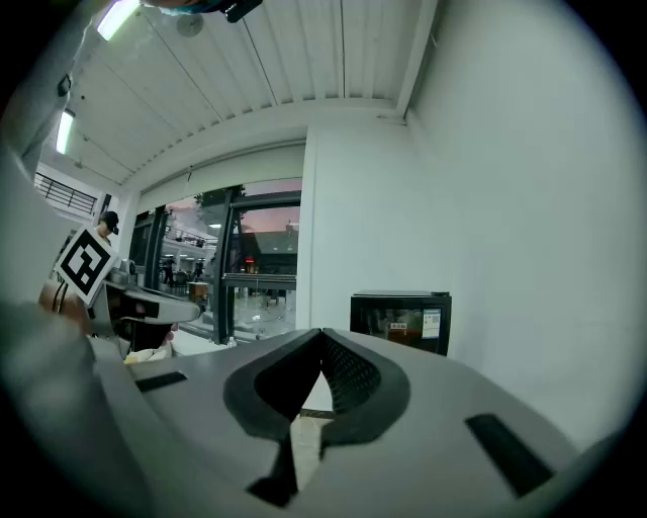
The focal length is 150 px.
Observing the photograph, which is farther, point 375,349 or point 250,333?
point 250,333

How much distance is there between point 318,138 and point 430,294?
1.48 m

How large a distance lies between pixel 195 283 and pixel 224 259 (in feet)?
1.99

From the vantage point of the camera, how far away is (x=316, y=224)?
1063 millimetres

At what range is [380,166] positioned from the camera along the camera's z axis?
1076mm

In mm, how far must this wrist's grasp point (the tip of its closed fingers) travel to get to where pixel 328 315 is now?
921

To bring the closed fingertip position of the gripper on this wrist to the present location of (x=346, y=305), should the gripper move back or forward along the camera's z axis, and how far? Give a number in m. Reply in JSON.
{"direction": "forward", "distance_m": 0.850}

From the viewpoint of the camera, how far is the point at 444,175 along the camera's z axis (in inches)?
32.65

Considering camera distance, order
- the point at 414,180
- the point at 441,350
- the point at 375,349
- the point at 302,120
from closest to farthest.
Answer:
1. the point at 375,349
2. the point at 441,350
3. the point at 414,180
4. the point at 302,120

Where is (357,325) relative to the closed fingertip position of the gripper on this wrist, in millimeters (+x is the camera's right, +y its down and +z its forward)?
(133, 211, 436)

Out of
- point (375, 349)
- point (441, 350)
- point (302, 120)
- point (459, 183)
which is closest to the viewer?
point (375, 349)

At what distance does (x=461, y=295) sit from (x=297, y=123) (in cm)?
201.7

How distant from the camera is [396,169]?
3.465 ft

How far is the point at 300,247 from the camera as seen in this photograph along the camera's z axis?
103.8cm

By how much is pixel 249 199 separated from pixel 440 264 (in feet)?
5.89

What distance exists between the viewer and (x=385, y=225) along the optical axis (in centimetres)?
100.1

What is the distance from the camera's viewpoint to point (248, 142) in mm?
1410

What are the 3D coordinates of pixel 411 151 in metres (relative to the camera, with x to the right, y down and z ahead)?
(0.769, -0.917, 1.070)

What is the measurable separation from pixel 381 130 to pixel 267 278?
175.5 cm

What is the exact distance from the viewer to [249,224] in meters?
1.46

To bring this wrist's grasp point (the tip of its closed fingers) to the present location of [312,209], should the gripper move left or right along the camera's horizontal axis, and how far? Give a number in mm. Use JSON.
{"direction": "left", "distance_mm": 75}

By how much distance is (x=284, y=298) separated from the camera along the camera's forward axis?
1.38 metres

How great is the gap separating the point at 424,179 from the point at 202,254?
234.0cm

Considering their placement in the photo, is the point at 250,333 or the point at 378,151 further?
the point at 250,333

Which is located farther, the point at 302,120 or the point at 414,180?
the point at 302,120

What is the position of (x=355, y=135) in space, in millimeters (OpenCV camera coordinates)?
(283, -1098, 1156)

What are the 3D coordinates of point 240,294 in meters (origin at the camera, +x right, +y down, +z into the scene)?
(-0.894, 0.416, 1.474)
